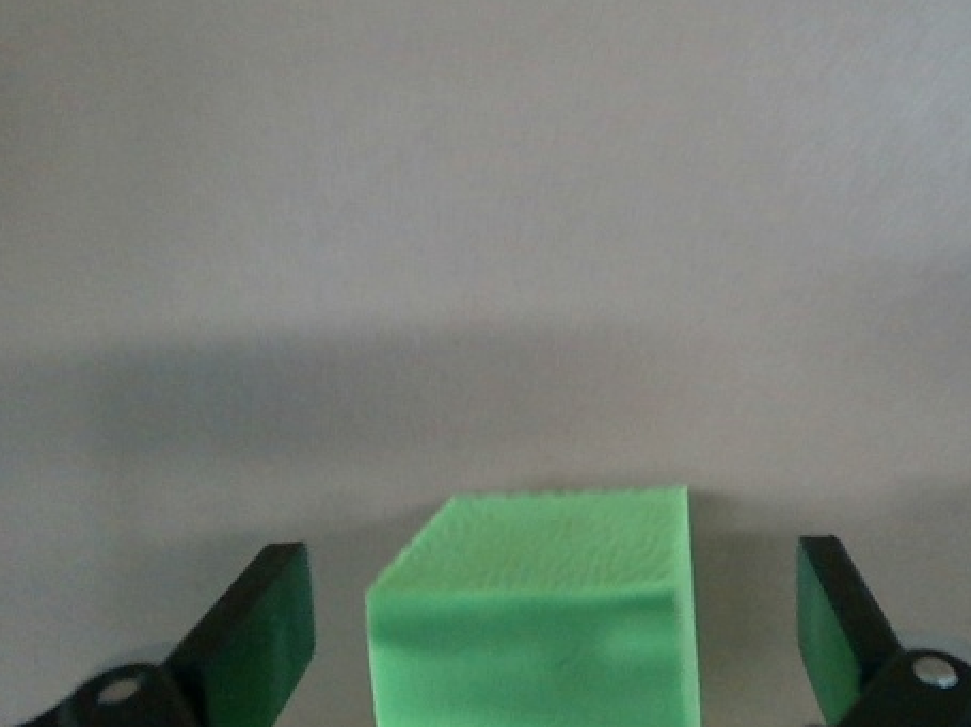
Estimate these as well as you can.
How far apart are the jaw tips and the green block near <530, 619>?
It measures 23 millimeters.
